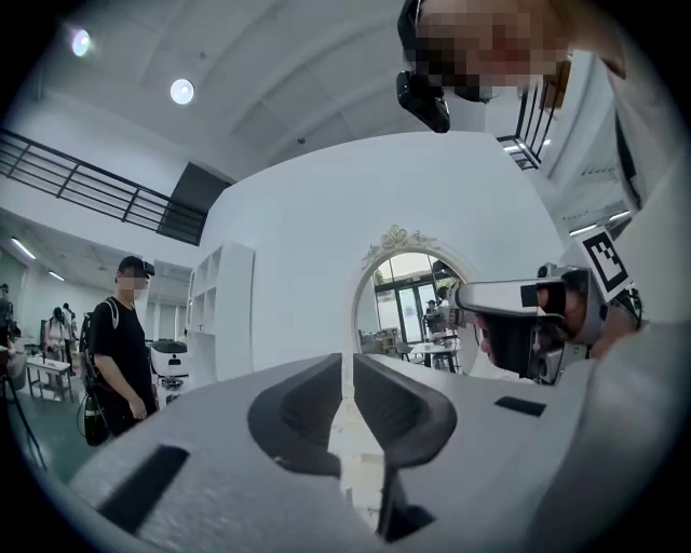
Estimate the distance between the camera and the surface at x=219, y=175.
316.3 cm

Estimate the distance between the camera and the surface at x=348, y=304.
64.9 cm

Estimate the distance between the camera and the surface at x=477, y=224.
50.1 cm

